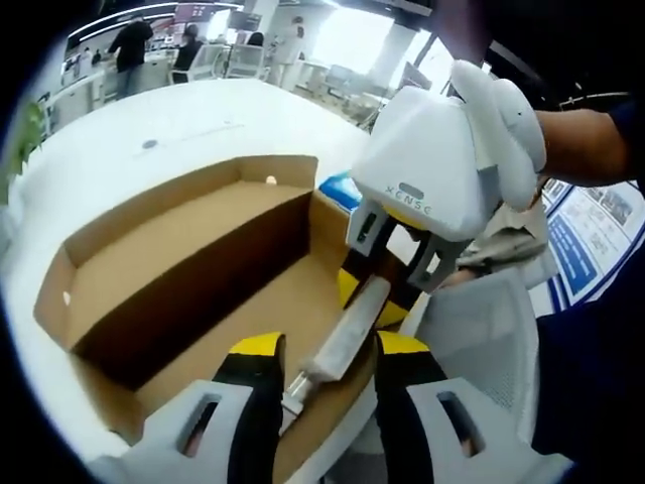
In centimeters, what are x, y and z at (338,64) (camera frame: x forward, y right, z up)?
(340.7, 16.1, 377.8)

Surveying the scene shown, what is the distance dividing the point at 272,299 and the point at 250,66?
3217 mm

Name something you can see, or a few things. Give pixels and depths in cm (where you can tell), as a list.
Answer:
- white table (151, 131)
- blue wipes packet (338, 185): 35.0 cm
- long white tube (343, 338): 15.8 cm
- open cardboard shoe box (181, 272): 13.2 cm

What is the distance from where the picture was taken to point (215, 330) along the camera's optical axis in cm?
18.0

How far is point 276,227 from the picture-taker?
215mm

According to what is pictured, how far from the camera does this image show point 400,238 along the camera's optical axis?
390 millimetres

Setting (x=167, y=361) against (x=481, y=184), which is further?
(x=167, y=361)

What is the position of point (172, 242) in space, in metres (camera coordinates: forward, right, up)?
(0.150, -0.139, -0.002)

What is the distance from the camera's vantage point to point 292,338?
0.681 feet

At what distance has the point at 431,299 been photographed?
0.327 meters

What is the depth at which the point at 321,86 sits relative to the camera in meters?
3.678

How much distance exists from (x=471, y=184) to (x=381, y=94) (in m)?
4.571

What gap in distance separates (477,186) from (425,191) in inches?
0.82

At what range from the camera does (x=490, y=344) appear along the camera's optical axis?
0.617 ft

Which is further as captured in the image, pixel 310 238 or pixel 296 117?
pixel 296 117

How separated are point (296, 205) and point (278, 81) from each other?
3590mm

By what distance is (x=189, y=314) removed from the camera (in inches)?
6.34

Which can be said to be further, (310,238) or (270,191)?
(310,238)
